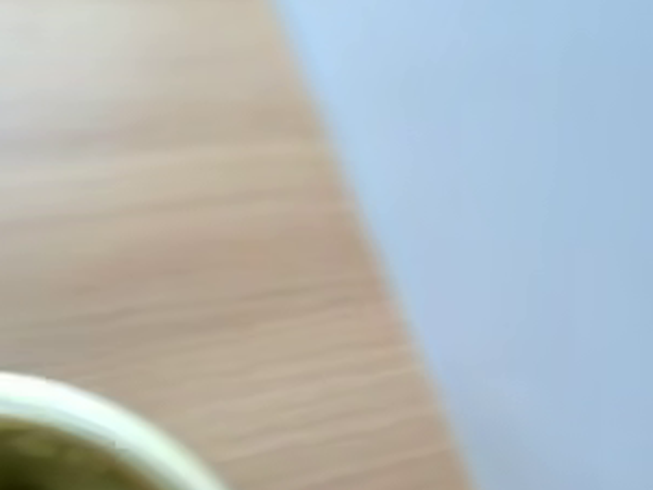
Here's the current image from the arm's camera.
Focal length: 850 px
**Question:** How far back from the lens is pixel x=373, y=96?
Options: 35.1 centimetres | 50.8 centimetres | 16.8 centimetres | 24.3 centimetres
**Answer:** 35.1 centimetres

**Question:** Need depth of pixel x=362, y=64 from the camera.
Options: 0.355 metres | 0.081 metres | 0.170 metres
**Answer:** 0.355 metres

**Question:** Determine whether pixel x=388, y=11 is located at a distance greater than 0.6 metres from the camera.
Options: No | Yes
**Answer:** No

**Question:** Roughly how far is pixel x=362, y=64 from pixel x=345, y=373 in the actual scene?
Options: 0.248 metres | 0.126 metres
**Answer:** 0.126 metres

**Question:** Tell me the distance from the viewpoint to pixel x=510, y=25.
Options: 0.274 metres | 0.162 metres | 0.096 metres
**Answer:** 0.274 metres

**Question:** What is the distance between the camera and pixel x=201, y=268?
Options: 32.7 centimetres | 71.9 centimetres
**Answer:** 32.7 centimetres

